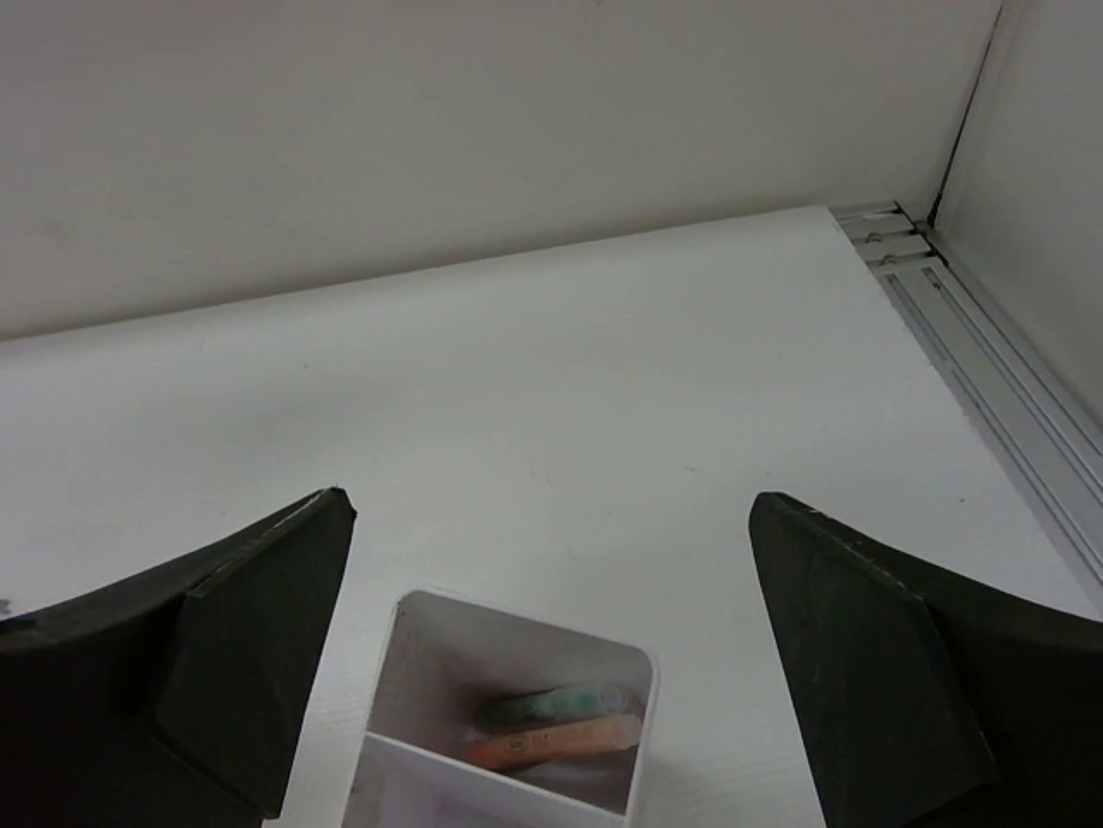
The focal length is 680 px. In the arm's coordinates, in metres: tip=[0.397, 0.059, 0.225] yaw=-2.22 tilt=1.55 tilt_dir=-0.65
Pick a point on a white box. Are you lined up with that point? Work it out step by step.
White box: at (450, 666)
Spot straight below the gripper: (586, 697)
Gap right in the picture ≈ -0.057 m
Gap up in the picture ≈ 0.021 m
Picture right, in the arm's axes = (cos(yaw), sin(yaw)) = (cos(-2.22), sin(-2.22)) = (-0.605, -0.797)
Picture up, in the arm's axes = (-sin(yaw), cos(yaw)) = (0.797, -0.605)
Move = gap right × picture right + gap up × picture up = -0.057 × (-0.605, -0.797) + 0.021 × (0.797, -0.605) = (0.051, 0.033) m
Goal = tip + move = (0.397, 0.059) + (0.051, 0.033) = (0.448, 0.092) m
Length of the move = √(0.051² + 0.033²) = 0.061 m
Lined up (within 0.02 m)? 0.061 ≥ 0.02, so no
